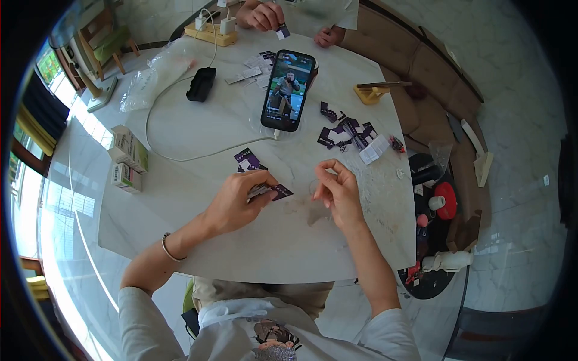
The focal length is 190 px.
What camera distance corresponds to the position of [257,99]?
41.0cm

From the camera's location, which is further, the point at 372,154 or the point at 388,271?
the point at 372,154

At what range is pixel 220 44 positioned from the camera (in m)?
0.427

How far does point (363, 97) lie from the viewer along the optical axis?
0.498m

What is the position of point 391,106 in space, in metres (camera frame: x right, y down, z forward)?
(0.364, -0.271, 0.564)

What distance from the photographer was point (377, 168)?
435mm

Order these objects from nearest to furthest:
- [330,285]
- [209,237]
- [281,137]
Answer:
[209,237], [281,137], [330,285]

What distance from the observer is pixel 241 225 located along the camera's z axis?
25.7 centimetres

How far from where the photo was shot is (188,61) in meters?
0.362

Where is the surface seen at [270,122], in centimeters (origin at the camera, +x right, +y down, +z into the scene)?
(-4.5, -12.0, 36.8)

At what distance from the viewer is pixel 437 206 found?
2.817ft

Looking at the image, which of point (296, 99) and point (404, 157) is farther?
point (404, 157)

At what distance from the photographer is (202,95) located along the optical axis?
0.364m

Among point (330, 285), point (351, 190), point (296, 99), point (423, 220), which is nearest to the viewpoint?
point (351, 190)

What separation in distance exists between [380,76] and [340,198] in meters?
0.640

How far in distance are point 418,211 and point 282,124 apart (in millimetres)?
1003

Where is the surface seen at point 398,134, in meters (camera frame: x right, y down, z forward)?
(0.343, -0.149, 0.510)

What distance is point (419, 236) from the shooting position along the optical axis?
2.322 feet

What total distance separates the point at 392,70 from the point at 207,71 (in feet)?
5.952

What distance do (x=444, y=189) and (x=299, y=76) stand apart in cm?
132.7

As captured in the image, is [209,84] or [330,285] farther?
[330,285]

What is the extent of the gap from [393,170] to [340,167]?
0.796 feet

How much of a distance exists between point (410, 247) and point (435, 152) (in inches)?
31.50
